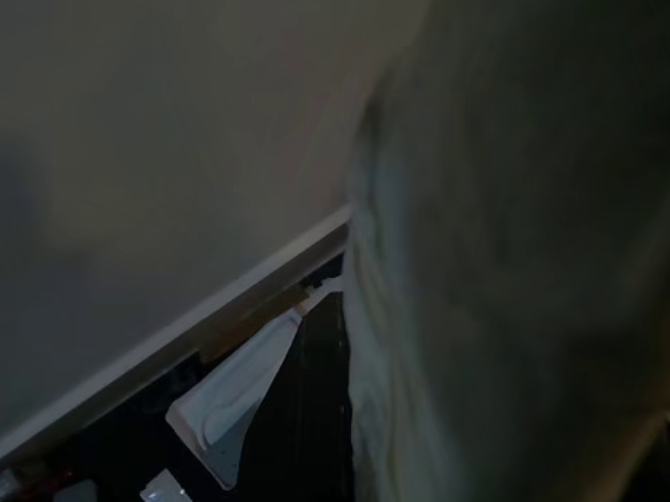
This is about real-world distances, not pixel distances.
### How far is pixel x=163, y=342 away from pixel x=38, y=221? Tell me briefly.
It comes to 0.28m.

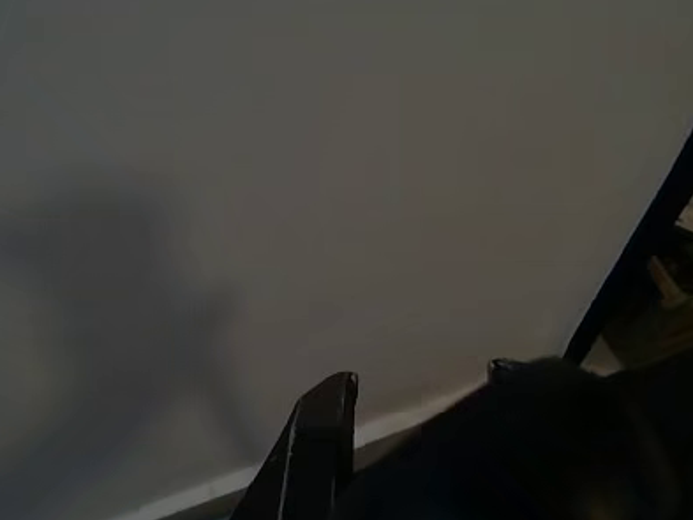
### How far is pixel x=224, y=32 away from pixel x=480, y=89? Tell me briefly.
It comes to 0.13m.

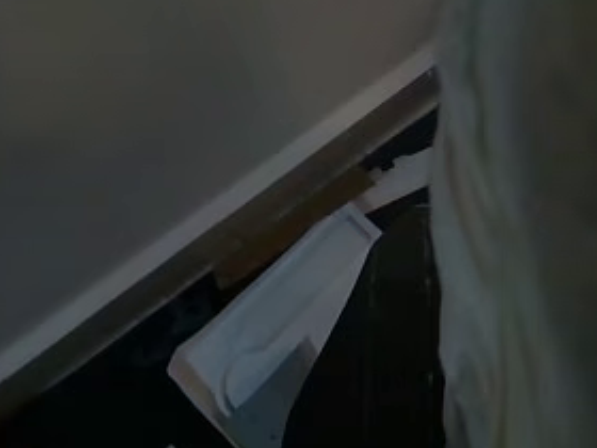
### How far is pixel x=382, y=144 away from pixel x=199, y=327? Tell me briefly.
It comes to 0.19m.

